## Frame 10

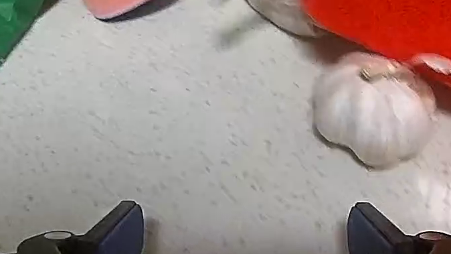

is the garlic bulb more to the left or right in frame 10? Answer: Right.
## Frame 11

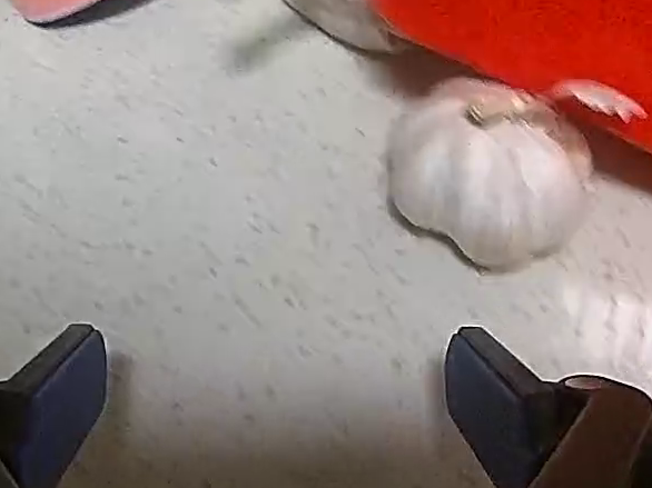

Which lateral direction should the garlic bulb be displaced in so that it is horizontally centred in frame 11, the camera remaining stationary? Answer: Left.
